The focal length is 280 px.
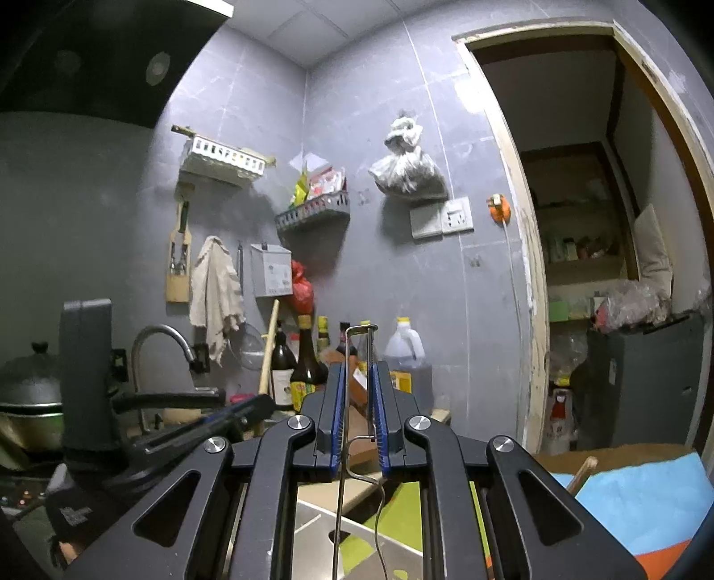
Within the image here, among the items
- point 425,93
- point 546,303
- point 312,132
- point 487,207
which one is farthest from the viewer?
point 312,132

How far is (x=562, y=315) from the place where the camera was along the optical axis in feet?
4.33

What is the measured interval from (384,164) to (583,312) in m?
1.57

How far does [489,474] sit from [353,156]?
969 mm

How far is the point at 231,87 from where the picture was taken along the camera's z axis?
738 millimetres

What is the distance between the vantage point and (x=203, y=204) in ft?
2.27

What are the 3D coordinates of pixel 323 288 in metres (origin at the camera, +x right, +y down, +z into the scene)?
(-0.104, -0.032, 0.922)

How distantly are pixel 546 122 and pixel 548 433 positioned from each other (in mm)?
2003

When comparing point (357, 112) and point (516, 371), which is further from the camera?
point (357, 112)

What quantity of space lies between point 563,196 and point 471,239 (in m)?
1.52

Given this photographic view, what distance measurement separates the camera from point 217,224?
0.73 meters

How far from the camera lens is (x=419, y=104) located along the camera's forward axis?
709 mm

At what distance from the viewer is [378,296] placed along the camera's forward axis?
79.1 cm

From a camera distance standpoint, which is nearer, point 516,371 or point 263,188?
point 516,371

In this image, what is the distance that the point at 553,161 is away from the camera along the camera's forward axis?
142.3cm

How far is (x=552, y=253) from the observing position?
58.09 inches

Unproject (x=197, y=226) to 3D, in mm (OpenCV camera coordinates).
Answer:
(-450, -205, 677)
